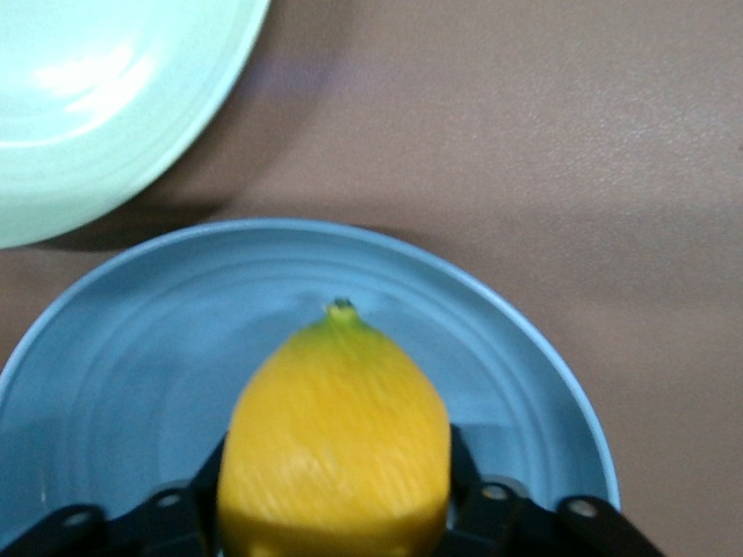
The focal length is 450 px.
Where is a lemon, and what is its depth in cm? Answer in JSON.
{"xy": [333, 470], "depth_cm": 9.4}
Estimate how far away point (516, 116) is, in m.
0.136
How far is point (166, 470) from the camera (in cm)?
16.9
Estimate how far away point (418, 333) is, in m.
0.148
